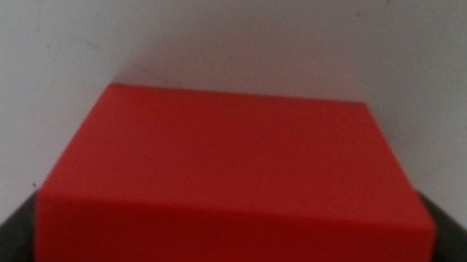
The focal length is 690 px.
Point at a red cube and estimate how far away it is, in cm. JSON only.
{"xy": [235, 219], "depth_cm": 8.6}
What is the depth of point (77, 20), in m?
0.13
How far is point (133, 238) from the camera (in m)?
0.09
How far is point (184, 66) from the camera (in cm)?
13.0
